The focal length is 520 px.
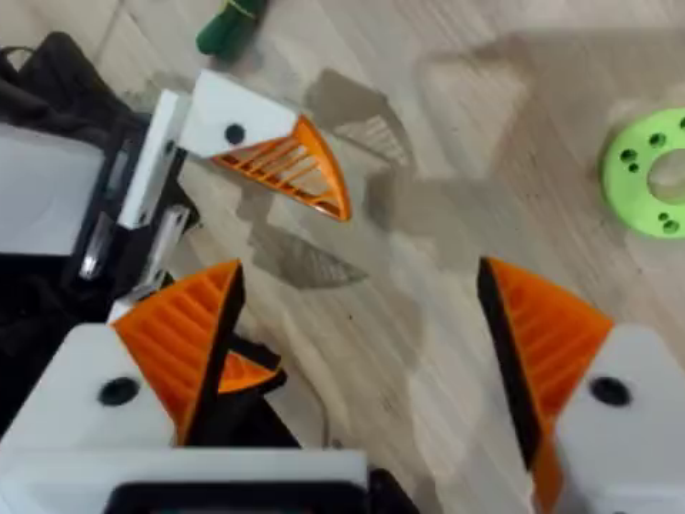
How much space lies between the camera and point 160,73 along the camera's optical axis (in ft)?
1.446

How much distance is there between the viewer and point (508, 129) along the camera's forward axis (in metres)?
0.376

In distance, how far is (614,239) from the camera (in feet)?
1.247

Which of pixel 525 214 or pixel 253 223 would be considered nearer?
pixel 525 214

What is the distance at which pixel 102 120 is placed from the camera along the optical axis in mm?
455

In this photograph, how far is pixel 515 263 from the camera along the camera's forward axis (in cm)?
40.8

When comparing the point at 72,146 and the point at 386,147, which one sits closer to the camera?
the point at 72,146

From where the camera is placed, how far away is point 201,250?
19.31 inches

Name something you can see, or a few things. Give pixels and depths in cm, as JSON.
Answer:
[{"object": "dark green vegetable", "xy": [234, 22], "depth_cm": 38.8}]

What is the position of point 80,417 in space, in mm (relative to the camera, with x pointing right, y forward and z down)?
(-68, 138, 42)

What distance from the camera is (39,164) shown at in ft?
0.754

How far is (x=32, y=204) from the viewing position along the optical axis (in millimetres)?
236

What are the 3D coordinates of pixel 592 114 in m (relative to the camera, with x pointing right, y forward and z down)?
(0.173, 0.356, -0.098)

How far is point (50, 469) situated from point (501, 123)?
1.132 ft

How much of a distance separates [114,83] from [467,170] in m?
0.313

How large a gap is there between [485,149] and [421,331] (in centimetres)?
16.4

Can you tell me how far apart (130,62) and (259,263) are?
0.670ft
